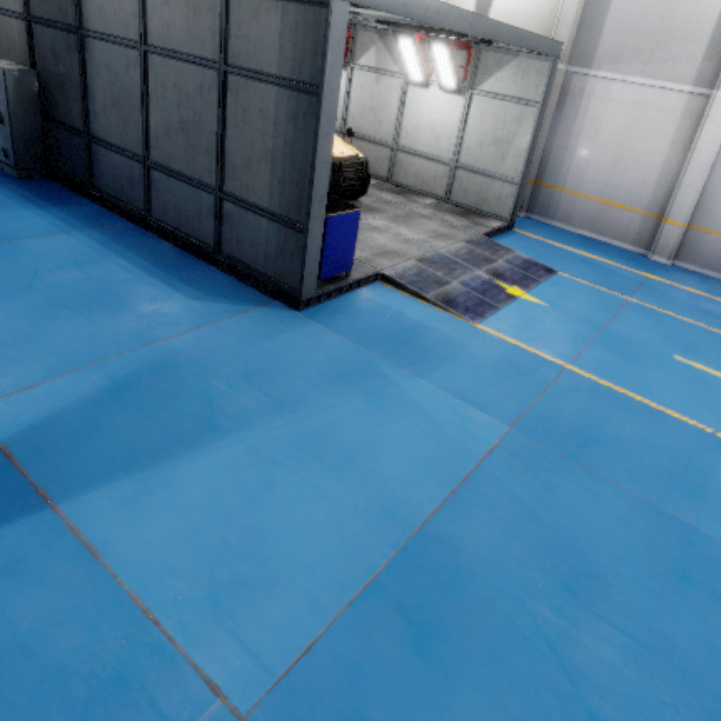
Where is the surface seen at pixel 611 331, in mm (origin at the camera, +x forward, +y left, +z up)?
(9075, -4385, 536)

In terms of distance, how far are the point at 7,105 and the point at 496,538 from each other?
12.1m

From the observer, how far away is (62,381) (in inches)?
237

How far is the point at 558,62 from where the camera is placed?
11465 millimetres

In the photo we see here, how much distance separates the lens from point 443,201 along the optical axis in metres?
14.3

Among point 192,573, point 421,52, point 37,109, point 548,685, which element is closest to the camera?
point 548,685

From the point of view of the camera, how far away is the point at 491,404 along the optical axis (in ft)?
22.1

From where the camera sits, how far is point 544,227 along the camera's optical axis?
46.8 feet

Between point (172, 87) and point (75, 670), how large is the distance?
7.86 meters

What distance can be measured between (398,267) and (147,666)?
23.7 feet

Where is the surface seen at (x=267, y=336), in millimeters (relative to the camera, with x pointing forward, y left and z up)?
(7369, 1245, 368)

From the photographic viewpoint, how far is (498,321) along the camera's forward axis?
878 centimetres

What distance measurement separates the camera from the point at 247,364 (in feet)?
22.1

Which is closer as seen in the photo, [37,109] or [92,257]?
[92,257]

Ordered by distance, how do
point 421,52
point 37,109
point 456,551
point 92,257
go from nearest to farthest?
point 456,551, point 92,257, point 37,109, point 421,52

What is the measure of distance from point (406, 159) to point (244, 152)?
26.3ft

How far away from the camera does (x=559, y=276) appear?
11077mm

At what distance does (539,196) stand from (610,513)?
1135cm

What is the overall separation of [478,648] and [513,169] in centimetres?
1152

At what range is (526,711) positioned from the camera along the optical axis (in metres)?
3.80

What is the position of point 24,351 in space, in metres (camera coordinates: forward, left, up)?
(6.36, 3.83, 0.15)

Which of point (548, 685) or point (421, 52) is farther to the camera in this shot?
point (421, 52)

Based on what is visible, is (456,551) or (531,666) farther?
(456,551)
